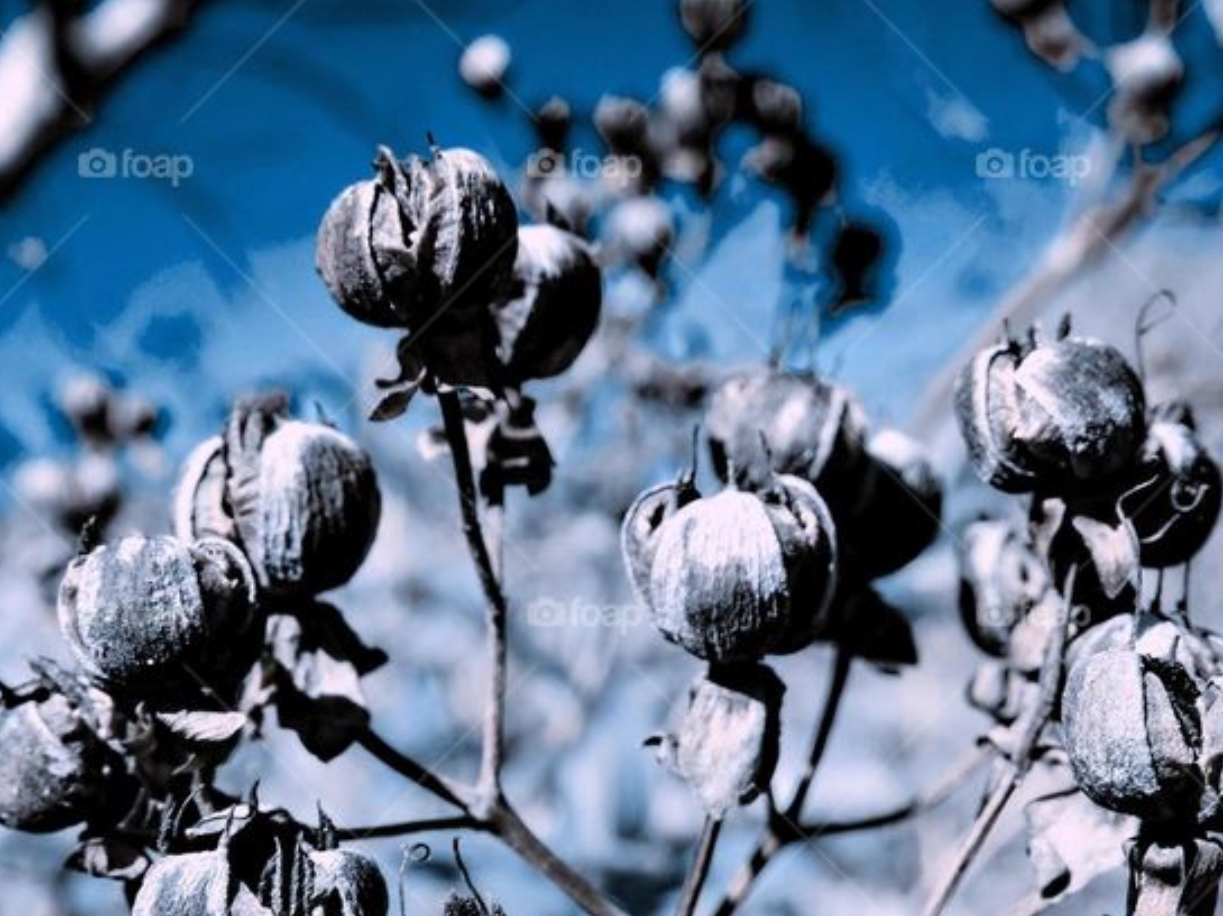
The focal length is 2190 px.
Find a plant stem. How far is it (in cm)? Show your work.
Pixel: (485, 591)
Endpoints: (449, 389), (499, 798)
Span in the image = sqrt((499 - 449)^2 + (798 - 389)^2) = 412 px
Real span: about 2.0 cm
Depth = focal length * real span / span in the image = 2190 * 2.0 / 412 = 10.6 cm
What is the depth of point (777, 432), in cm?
11.4
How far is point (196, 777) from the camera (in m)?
0.098
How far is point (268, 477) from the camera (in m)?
0.104
